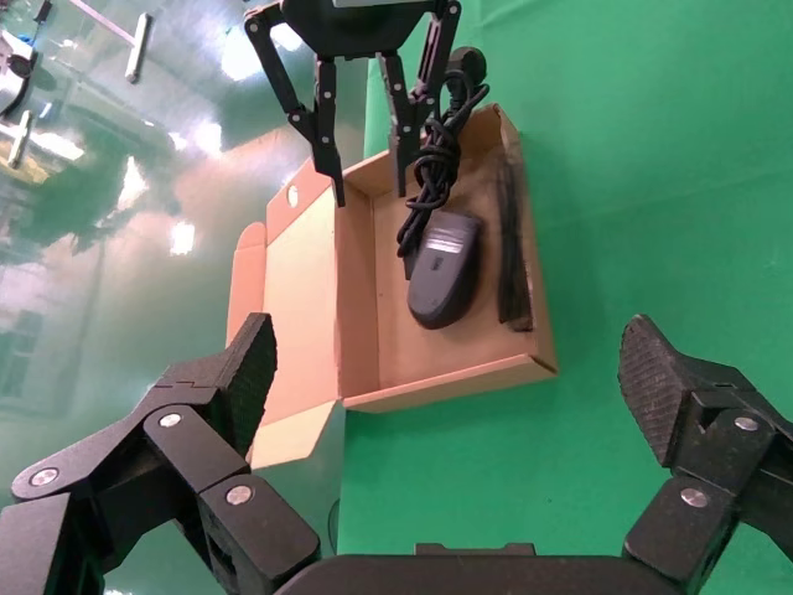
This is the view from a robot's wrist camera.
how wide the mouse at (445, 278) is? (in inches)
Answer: About 2.2 in across.
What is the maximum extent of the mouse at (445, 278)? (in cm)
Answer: around 10.1 cm
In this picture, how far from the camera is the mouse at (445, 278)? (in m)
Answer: Looks like 0.453 m.
